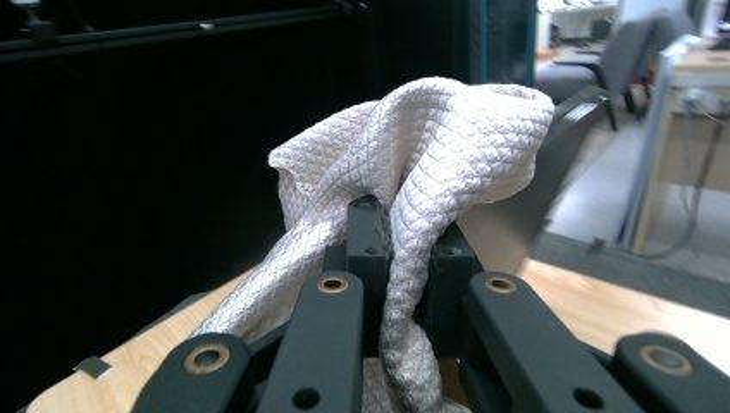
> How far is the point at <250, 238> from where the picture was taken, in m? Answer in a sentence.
Seen from the camera, the point at <250, 238> lies at a depth of 1.32 m.
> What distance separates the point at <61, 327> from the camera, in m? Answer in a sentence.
From where the picture was taken, the point at <61, 327> is about 0.97 m away.
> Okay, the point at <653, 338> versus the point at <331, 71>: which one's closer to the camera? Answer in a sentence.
Of the point at <653, 338> and the point at <331, 71>, the lower depth value goes to the point at <653, 338>.
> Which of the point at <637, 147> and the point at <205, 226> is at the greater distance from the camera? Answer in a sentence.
Comparing the point at <205, 226> and the point at <637, 147>, the more distant object is the point at <637, 147>.
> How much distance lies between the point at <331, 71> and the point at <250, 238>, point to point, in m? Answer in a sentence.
The estimated distance from the point at <250, 238> to the point at <331, 71> is 0.70 m.
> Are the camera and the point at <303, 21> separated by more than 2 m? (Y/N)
N.
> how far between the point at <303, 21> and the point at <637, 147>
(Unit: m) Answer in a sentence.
The Euclidean distance from the point at <303, 21> to the point at <637, 147> measures 2.37 m.
